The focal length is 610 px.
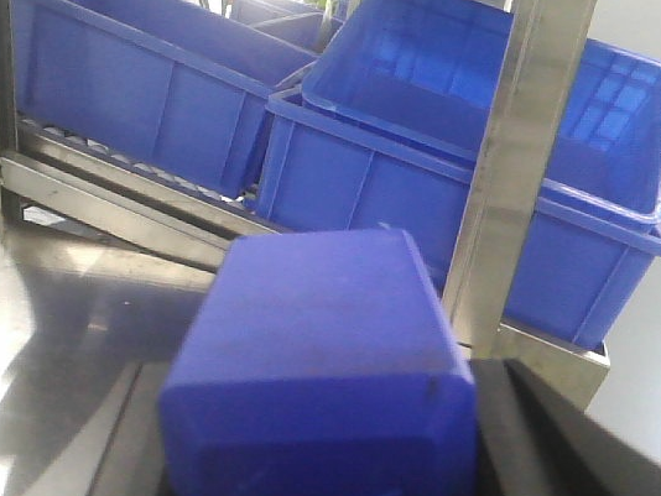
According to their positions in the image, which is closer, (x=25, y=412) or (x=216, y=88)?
(x=25, y=412)

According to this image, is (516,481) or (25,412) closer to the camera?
(516,481)

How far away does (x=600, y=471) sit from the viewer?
2.93 inches

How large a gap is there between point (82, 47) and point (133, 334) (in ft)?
1.363

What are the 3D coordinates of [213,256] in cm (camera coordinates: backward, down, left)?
(-72.4, 1.0, 13.8)

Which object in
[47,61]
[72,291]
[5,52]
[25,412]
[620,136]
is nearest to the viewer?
[25,412]

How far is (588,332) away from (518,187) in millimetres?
217

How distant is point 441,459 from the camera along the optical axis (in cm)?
7.9

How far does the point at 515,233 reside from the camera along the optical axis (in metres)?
0.608

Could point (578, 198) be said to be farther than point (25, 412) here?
Yes

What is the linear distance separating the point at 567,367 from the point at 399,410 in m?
0.674

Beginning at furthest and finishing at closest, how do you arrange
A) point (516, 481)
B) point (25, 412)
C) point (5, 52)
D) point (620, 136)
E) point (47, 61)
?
point (620, 136) → point (47, 61) → point (5, 52) → point (25, 412) → point (516, 481)

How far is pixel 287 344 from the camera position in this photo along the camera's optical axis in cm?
8.3

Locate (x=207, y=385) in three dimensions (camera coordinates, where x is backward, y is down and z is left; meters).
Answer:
(-0.076, 0.017, 0.015)

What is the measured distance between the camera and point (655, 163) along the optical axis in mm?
717

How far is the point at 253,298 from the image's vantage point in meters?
0.097

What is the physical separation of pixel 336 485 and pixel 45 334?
1.780ft

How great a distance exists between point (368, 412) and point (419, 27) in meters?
0.927

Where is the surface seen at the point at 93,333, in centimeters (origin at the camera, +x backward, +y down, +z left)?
(-56.9, 7.9, 21.9)

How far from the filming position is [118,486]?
79mm

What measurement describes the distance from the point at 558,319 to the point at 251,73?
589 mm

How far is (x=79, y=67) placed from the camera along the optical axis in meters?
0.794

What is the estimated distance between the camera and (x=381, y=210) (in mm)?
714
